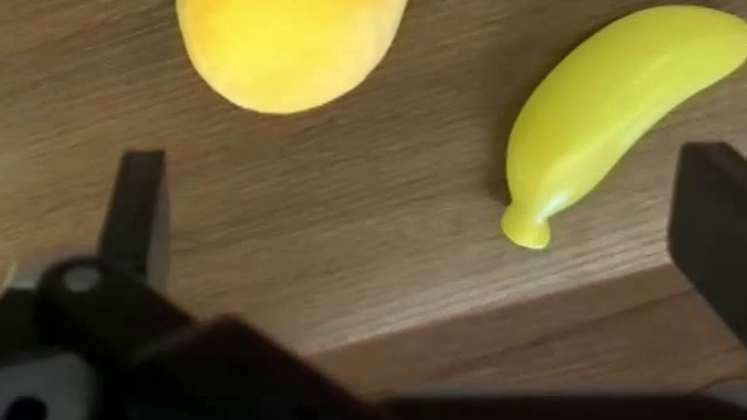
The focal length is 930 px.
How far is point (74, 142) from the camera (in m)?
0.33
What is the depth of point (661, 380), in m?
0.35
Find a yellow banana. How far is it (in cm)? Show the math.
Pixel: (672, 47)
Edge pixels: (511, 192), (708, 9)
Size in pixels = √((708 − 511)² + (192 − 9)²) = 269 px
Real size ≈ 8.3 cm
Distance from the camera = focal length × real size ÷ size in pixels = 930 × 8.3 ÷ 269 = 28.7 cm
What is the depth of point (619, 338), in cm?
34.9
